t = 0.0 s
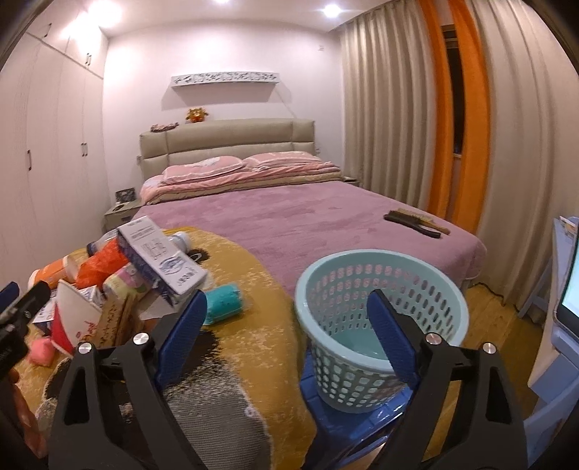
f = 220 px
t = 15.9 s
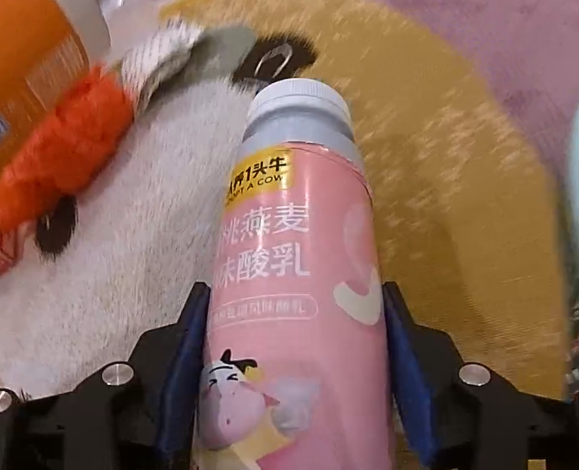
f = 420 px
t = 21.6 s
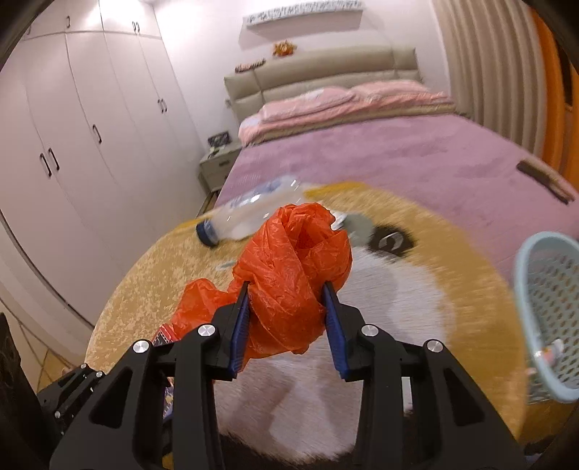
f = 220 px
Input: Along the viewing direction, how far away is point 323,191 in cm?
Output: 33.0 centimetres
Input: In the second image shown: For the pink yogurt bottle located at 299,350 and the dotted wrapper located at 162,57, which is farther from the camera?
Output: the dotted wrapper
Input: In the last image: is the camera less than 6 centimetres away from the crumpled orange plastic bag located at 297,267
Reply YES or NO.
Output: NO
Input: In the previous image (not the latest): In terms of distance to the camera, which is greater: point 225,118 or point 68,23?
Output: point 225,118
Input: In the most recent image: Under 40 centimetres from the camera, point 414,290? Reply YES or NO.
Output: YES
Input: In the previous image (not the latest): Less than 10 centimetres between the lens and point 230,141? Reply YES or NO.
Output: NO
